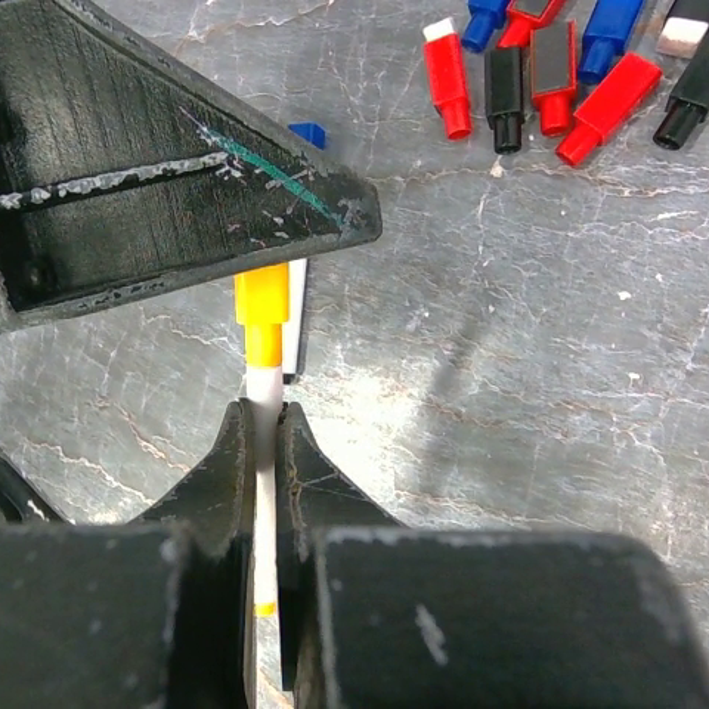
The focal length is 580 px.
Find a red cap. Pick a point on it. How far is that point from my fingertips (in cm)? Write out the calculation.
Where the fingertips would meet: pixel (269, 421), depth ≈ 14.9 cm
Red cap: pixel (632, 80), depth ≈ 17.4 cm
Ahead = object depth - fingertip depth = 17.4 - 14.9 = 2.5 cm
Right of the fingertips ≈ 11.1 cm
Down from the fingertips ≈ -10.1 cm
Straight-line distance = sqrt(ahead^2 + right^2 + down^2) = sqrt(2.5^2 + 11.1^2 + (-10.1)^2) = 15.2 cm
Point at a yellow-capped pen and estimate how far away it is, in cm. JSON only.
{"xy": [262, 288], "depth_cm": 13.6}
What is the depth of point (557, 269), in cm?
19.4
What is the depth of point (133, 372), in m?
0.279
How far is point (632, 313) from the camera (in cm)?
18.3
